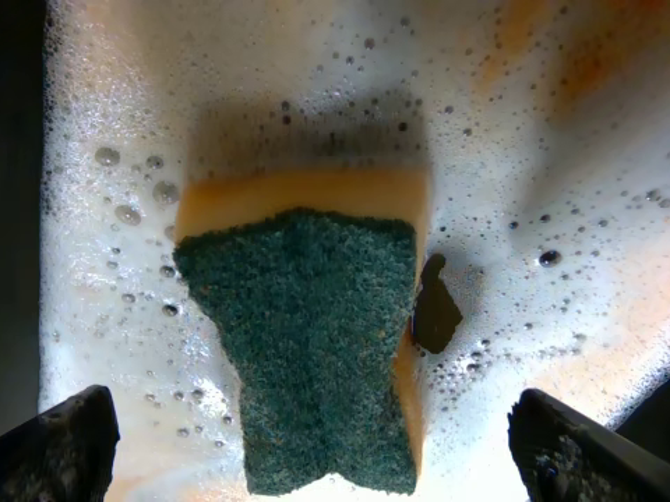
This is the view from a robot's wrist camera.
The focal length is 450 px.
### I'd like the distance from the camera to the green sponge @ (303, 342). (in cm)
Close to 9.7 centimeters.

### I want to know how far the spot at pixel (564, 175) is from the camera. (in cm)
Roughly 10.5 centimeters from the viewpoint.

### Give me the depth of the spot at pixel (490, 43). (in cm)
Estimated at 9.0 centimeters.

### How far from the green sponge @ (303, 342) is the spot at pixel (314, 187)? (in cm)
I'd say 3.4 centimeters.

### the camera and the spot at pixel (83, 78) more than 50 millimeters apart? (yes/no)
Yes

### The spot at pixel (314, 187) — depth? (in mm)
I'd estimate 99 millimeters.

